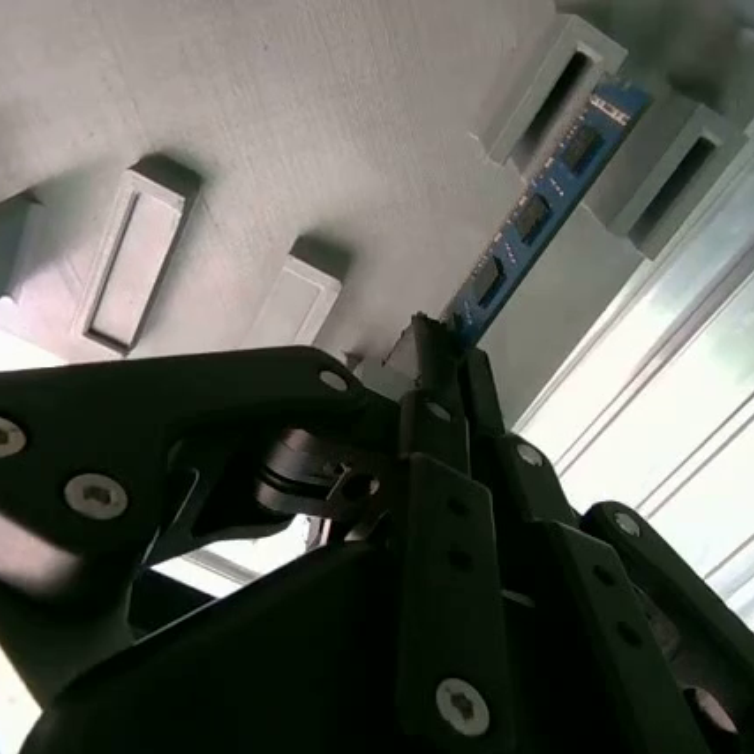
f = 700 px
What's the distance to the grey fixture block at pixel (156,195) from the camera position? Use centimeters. Roughly 18.4 centimeters
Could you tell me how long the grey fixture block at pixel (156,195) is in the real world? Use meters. Roughly 0.058 meters
